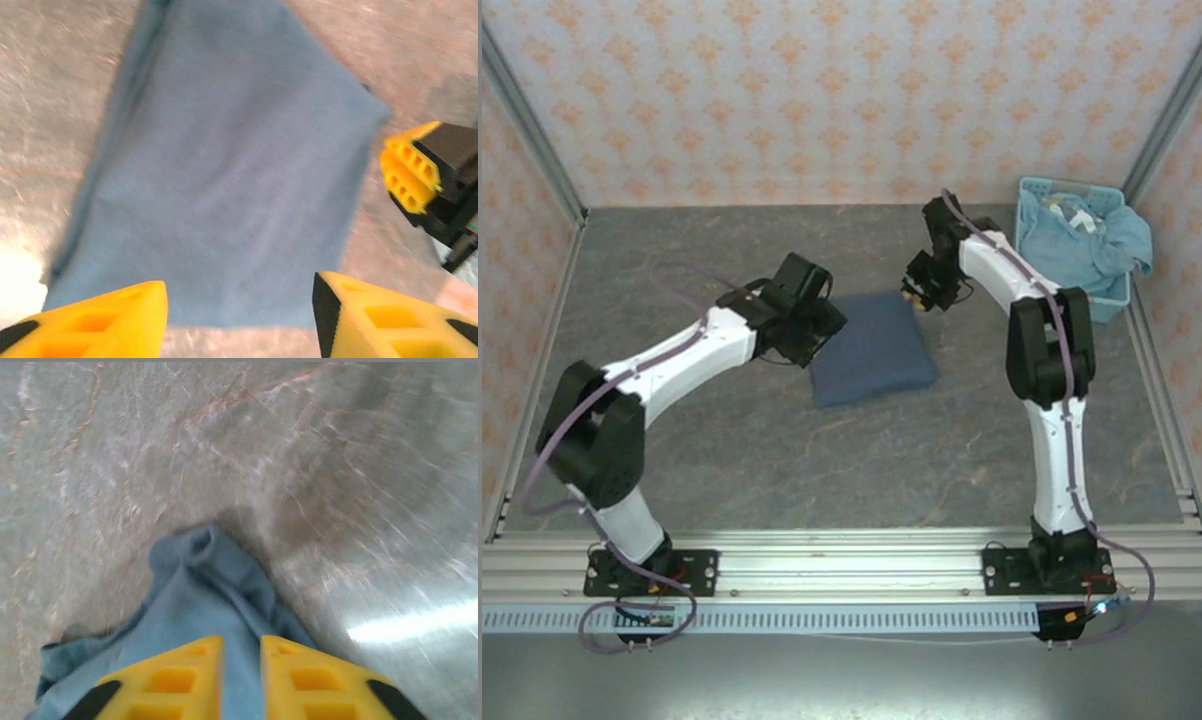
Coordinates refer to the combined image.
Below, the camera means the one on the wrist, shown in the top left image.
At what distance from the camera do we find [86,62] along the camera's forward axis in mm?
152

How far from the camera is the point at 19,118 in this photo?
0.144m

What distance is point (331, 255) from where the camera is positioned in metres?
0.305

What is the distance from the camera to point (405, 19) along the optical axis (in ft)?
0.907

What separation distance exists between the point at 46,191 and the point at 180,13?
126 millimetres

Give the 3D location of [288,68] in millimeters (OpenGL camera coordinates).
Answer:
(40, 84, -220)

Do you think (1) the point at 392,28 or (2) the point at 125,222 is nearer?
(2) the point at 125,222

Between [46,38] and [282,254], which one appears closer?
[46,38]

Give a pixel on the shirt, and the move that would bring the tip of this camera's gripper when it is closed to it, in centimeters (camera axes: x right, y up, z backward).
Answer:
(225,165), offset (-0.9, 4.5, -12.0)

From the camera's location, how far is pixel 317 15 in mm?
222

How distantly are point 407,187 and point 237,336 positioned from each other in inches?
7.75

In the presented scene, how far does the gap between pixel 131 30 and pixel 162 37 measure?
17 millimetres

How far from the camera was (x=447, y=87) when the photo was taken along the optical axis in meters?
0.348

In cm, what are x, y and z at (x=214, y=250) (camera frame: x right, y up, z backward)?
(-1.6, -5.6, -22.9)

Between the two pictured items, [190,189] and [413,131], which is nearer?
[190,189]

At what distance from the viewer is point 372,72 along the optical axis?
27.1cm

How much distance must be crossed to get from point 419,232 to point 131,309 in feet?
1.461

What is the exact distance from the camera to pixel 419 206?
223 mm
